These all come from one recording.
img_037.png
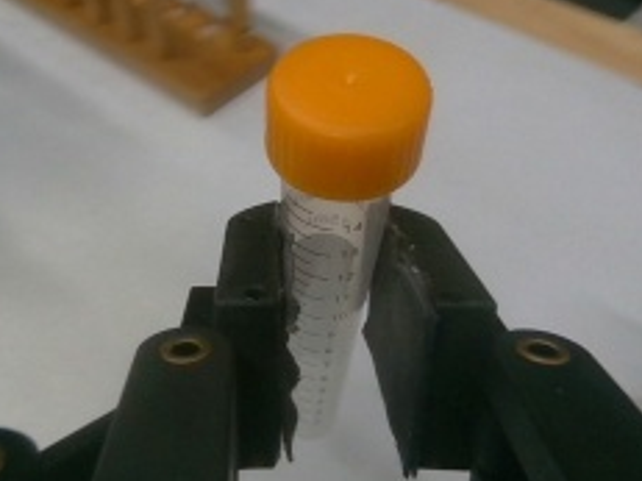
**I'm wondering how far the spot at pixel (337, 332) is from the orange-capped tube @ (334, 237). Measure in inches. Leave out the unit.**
0.9

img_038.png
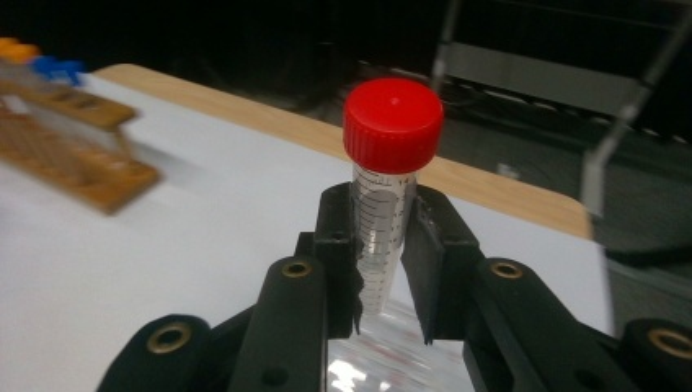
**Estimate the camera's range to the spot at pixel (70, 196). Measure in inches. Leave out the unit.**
14.1

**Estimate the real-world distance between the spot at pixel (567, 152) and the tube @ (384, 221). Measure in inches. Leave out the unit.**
73.0

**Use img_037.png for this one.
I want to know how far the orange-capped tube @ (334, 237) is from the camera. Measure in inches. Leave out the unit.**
3.3

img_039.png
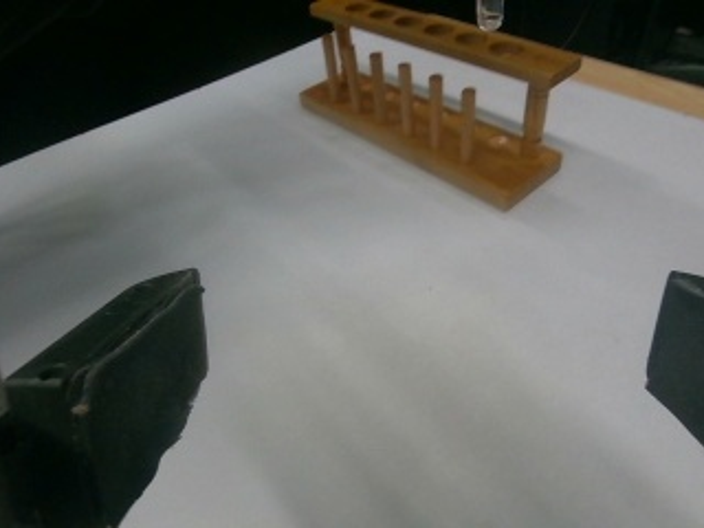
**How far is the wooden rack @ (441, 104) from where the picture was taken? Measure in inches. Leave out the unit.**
13.1

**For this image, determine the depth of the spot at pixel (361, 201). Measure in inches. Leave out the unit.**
13.9

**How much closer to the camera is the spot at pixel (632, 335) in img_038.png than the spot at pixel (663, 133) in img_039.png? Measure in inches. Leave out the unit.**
12.3

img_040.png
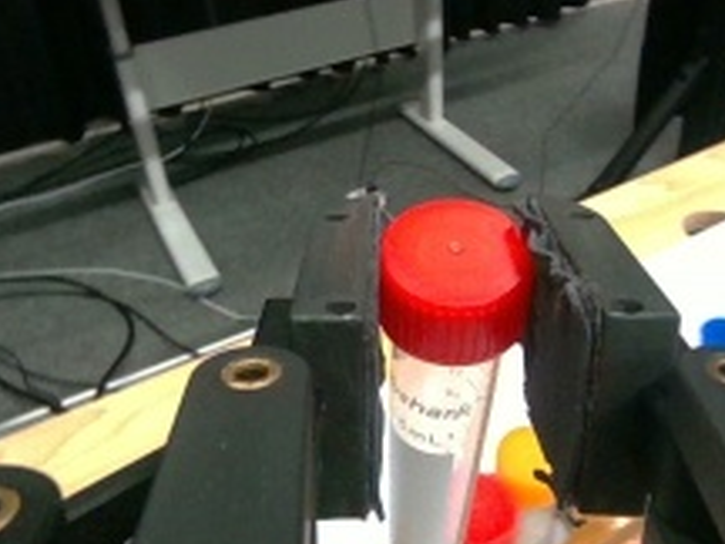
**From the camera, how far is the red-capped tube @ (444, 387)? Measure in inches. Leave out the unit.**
3.8

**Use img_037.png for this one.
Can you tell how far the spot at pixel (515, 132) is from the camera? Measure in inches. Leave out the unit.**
13.7

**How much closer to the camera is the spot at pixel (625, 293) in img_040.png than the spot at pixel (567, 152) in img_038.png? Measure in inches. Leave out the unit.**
60.8

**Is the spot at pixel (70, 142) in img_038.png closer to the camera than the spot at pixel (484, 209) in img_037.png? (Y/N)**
N

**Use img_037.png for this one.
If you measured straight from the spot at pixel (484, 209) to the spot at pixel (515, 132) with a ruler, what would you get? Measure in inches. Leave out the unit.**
2.6

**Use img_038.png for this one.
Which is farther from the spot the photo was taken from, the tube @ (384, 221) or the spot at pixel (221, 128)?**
spot at pixel (221, 128)

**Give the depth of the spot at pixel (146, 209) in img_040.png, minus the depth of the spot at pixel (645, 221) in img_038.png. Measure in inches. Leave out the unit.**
18.7

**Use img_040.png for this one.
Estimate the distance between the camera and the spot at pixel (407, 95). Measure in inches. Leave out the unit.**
85.5

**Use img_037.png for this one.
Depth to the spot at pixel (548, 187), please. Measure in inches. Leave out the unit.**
12.6

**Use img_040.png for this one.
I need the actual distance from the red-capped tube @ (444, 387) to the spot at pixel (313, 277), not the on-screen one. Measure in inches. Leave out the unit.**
1.0

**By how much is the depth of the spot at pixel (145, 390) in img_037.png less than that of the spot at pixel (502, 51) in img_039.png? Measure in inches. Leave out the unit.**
9.9

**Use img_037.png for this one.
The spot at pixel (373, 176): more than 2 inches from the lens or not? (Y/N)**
Y

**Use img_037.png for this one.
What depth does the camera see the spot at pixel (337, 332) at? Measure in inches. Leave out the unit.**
4.0

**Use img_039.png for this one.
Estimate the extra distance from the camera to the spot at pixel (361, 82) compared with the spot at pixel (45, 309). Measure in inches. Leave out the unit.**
5.5

